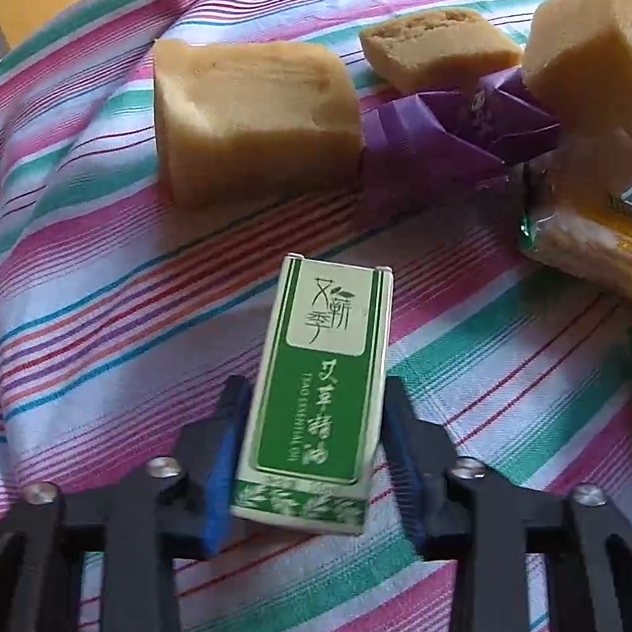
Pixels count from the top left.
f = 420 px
- Which way should the camera turn, right or left, for the striped cloth at pixel <77, 317> to still be visible after whatever is at the centre of the current view has left the frame?
(A) right
(B) left
- (B)
- Using clock directions with 12 straight ahead, is the striped cloth at pixel <77, 317> nearer 9 o'clock or 3 o'clock for someone in front of the camera facing it?
(A) 9 o'clock
(B) 3 o'clock
- (B)
